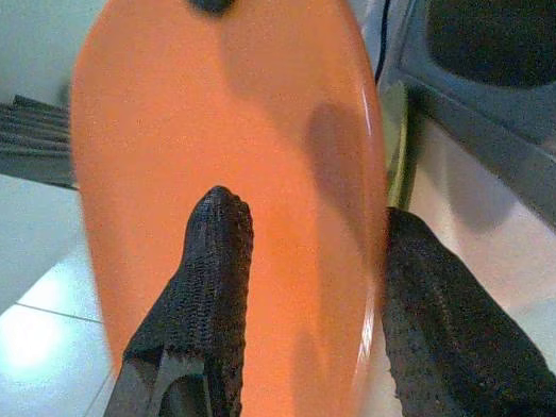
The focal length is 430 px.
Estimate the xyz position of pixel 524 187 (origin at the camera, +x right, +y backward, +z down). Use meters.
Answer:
(0.096, -0.165, -0.008)

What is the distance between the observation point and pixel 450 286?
0.230 feet

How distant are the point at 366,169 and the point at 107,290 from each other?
21.4cm

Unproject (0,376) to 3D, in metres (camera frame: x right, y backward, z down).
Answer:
(-0.528, -0.790, 0.318)

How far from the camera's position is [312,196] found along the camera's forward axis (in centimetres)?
11.8

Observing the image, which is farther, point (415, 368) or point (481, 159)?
point (481, 159)

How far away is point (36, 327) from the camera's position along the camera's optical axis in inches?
35.51

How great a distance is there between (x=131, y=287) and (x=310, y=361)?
15.0cm

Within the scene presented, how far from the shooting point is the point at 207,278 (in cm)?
7.1

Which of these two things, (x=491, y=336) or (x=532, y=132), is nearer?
(x=491, y=336)

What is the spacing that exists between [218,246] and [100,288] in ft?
0.678

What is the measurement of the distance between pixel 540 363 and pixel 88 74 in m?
0.236

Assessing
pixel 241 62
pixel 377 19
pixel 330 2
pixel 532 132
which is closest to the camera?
pixel 330 2

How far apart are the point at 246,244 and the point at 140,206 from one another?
0.154m

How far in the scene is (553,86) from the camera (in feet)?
0.538

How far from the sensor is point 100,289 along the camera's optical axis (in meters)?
0.256

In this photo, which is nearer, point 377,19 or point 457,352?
point 457,352

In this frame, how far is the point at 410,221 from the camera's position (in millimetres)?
83

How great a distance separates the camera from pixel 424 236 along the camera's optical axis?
0.080 meters

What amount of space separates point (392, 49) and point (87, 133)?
34.5 centimetres

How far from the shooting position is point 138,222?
0.759ft

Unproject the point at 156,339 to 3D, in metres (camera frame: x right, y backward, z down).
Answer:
(-0.018, -0.064, 0.020)

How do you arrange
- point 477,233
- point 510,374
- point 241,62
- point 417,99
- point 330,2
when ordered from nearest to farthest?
point 510,374 < point 330,2 < point 241,62 < point 477,233 < point 417,99
